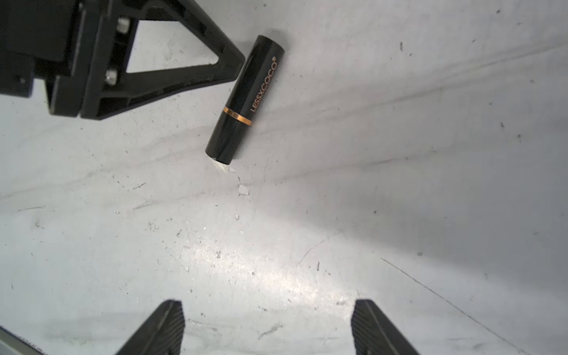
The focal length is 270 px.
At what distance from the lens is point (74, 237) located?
22.9cm

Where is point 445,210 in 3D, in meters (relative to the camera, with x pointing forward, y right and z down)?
(0.158, 0.090, 0.017)

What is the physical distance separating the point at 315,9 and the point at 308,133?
75mm

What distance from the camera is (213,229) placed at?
7.64 inches

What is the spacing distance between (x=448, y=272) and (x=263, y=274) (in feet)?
0.36

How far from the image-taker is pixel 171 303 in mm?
89

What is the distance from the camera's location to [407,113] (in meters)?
0.16

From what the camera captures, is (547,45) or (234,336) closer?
(547,45)

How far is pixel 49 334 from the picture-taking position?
24.3 cm

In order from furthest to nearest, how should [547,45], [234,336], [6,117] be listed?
[6,117] > [234,336] > [547,45]

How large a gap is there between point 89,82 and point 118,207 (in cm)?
13.6

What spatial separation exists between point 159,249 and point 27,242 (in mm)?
155

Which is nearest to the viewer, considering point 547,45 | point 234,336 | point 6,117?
point 547,45

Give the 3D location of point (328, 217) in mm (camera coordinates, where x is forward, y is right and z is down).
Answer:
(174, 27, 23)

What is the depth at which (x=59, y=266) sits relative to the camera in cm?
23.6

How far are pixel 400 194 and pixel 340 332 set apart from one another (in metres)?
0.09

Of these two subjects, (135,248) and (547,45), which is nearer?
(547,45)

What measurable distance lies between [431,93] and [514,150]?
4.9 cm

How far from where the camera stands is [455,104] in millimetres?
154

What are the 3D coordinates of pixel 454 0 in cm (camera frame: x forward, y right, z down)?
(15.1, 9.5, -9.3)

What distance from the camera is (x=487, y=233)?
0.505 ft

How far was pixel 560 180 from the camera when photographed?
0.476 feet
